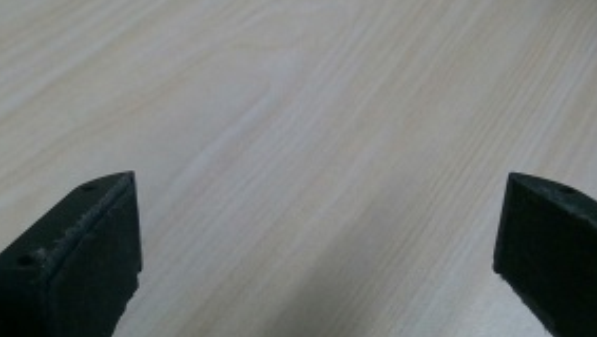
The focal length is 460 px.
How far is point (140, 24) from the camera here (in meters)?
0.180

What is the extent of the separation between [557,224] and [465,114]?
4.12 inches

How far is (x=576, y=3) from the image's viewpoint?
0.729ft

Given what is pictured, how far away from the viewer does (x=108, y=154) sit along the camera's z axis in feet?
0.499

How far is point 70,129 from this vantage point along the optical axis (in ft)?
0.507

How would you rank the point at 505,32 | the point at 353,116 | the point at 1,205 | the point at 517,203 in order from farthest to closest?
the point at 505,32, the point at 353,116, the point at 1,205, the point at 517,203

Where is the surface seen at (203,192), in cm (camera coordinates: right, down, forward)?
(-3.2, 0.8, 15.1)

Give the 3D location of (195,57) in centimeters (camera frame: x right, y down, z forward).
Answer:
(-4.0, -4.3, 17.6)

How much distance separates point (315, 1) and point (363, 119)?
0.062 metres

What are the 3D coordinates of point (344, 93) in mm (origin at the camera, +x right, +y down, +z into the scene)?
(18, -29, 177)

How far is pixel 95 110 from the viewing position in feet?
0.522

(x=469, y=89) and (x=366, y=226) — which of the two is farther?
(x=469, y=89)

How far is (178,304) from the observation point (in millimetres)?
134

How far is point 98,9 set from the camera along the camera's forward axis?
18.1 centimetres

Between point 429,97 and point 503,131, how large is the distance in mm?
31

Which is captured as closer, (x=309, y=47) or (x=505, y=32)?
(x=309, y=47)

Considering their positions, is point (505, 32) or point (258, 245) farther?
point (505, 32)

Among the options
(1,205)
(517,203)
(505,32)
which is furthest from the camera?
(505,32)

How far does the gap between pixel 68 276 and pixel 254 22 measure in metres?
0.144

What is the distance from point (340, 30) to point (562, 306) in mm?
140

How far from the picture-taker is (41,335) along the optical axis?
0.063 metres

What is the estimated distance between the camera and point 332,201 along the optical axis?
0.156m

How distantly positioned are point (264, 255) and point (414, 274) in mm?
48
